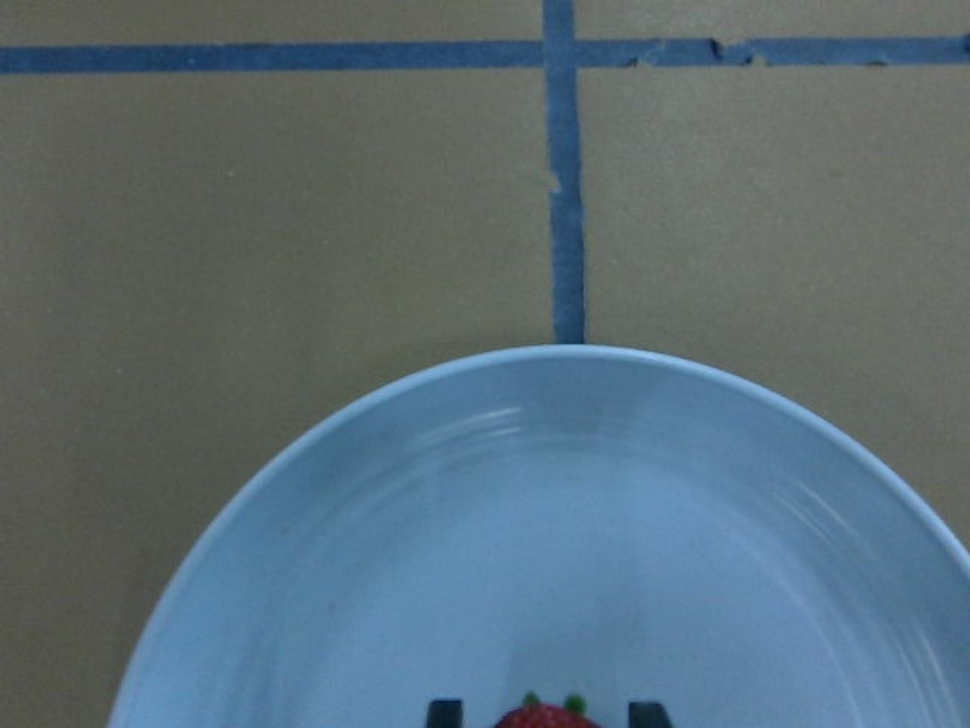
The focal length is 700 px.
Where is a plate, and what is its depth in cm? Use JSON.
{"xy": [622, 527], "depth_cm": 17.9}
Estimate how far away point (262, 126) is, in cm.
21.0
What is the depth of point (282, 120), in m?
0.21
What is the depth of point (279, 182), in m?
0.21
